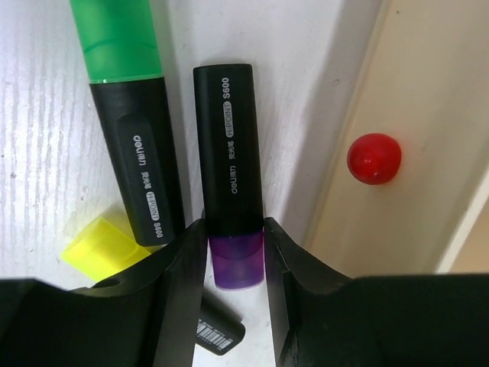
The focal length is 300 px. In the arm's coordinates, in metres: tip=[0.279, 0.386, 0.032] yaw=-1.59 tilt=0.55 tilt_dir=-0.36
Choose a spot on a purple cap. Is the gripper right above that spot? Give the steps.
Purple cap: at (238, 254)
Going straight down, the gripper lands at: (235, 224)
Error right in the image: about -0.001 m
Error up in the image: about -0.009 m
Image right, in the arm's axes = (cos(yaw), sin(yaw)) = (cos(-1.59), sin(-1.59)) = (-0.019, -1.000)
Image up, in the arm's axes = (-sin(yaw), cos(yaw)) = (1.000, -0.019)
Move = error right * image right + error up * image up = -0.001 * (-0.019, -1.000) + (-0.009) * (1.000, -0.019) = (-0.009, 0.001) m
Target = tip + move = (0.279, 0.386) + (-0.009, 0.001) = (0.270, 0.387) m
Distance to move = sqrt((-0.009)^2 + 0.001^2) = 0.009 m
Lined up (within 0.02 m)? 0.009 < 0.02, so yes
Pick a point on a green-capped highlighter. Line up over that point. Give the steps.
Green-capped highlighter: at (116, 32)
Going straight down, the gripper lands at: (235, 224)
Error right in the image: about -0.041 m
Error up in the image: about 0.084 m
Image right, in the arm's axes = (cos(yaw), sin(yaw)) = (cos(-1.59), sin(-1.59)) = (-0.019, -1.000)
Image up, in the arm's axes = (-sin(yaw), cos(yaw)) = (1.000, -0.019)
Move = error right * image right + error up * image up = -0.041 * (-0.019, -1.000) + 0.084 * (1.000, -0.019) = (0.085, 0.039) m
Target = tip + move = (0.279, 0.386) + (0.085, 0.039) = (0.364, 0.425) m
Distance to move = sqrt(0.085^2 + 0.039^2) = 0.094 m
Lined up to begin with (within 0.02 m)? 0.094 >= 0.02, so no
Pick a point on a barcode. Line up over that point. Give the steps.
Barcode: at (211, 336)
Going straight down, the gripper lands at: (235, 224)
Error right in the image: about -0.016 m
Error up in the image: about -0.063 m
Image right, in the arm's axes = (cos(yaw), sin(yaw)) = (cos(-1.59), sin(-1.59)) = (-0.019, -1.000)
Image up, in the arm's axes = (-sin(yaw), cos(yaw)) = (1.000, -0.019)
Move = error right * image right + error up * image up = -0.016 * (-0.019, -1.000) + (-0.063) * (1.000, -0.019) = (-0.063, 0.017) m
Target = tip + move = (0.279, 0.386) + (-0.063, 0.017) = (0.216, 0.403) m
Distance to move = sqrt((-0.063)^2 + 0.017^2) = 0.065 m
Lined up to begin with (within 0.02 m)? 0.065 >= 0.02, so no
